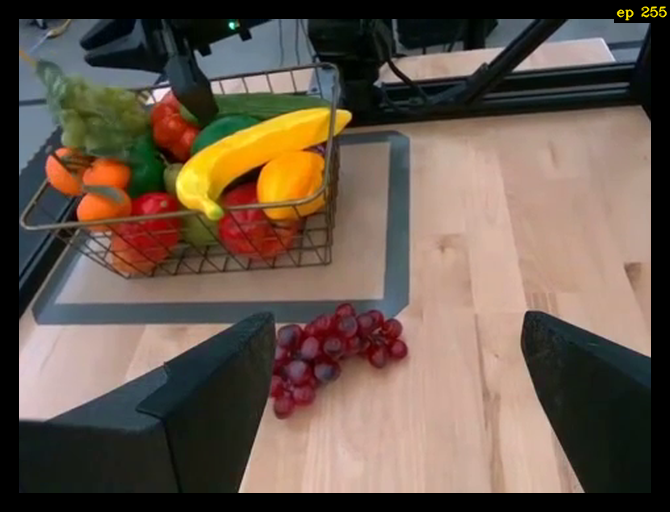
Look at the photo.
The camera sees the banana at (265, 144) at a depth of 39 centimetres.
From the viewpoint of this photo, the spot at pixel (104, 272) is 50 centimetres away.
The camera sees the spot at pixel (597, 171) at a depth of 46 centimetres.
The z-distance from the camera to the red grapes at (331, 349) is 34 centimetres.
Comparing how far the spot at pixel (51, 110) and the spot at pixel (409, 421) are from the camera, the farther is the spot at pixel (51, 110).
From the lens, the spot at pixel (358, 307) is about 41 centimetres away.
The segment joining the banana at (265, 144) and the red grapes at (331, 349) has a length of 19 centimetres.
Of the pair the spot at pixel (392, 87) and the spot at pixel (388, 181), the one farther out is the spot at pixel (392, 87).
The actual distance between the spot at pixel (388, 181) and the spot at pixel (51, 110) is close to 34 centimetres.
